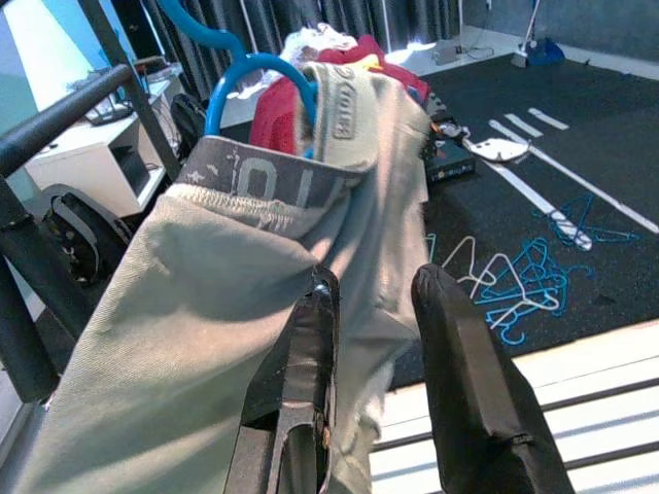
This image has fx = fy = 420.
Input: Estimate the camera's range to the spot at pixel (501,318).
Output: Looks like 1094 millimeters.
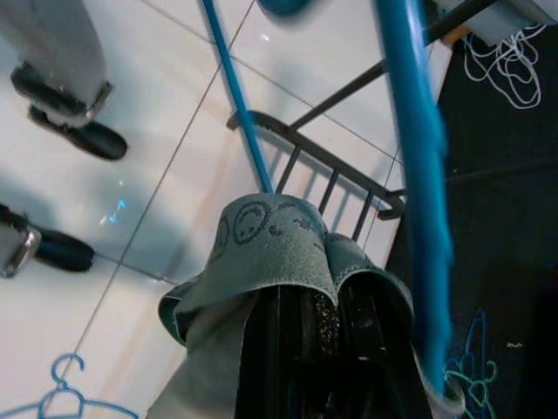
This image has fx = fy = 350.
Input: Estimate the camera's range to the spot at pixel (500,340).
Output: Looks like 1064 millimeters.
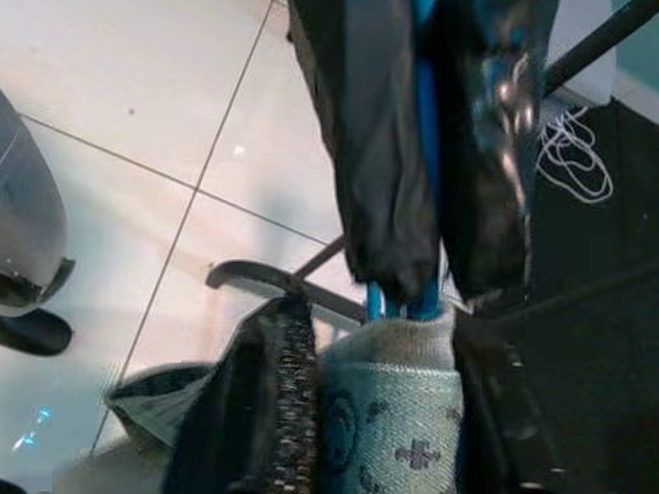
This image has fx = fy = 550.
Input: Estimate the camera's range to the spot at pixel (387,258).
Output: Looks like 72 millimeters.
